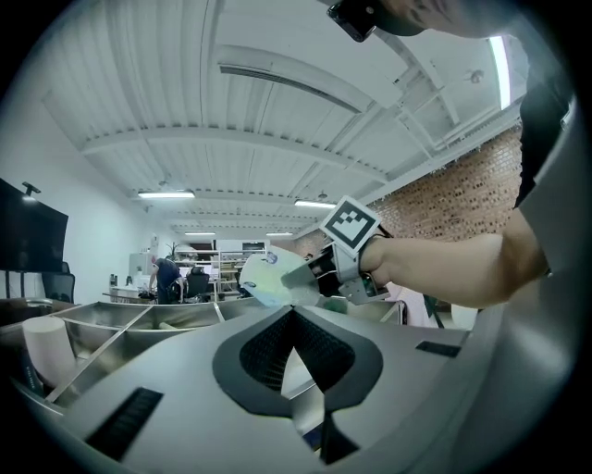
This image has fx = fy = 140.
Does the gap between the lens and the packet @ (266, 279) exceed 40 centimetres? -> no
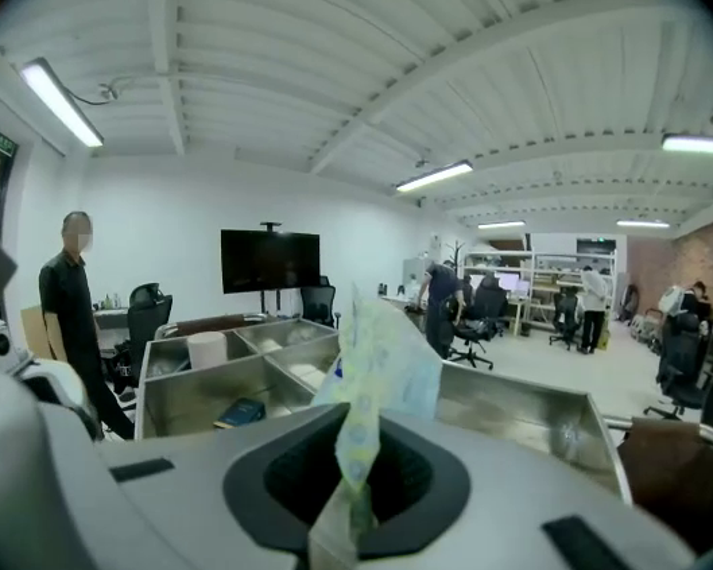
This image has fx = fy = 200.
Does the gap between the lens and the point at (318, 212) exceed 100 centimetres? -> yes
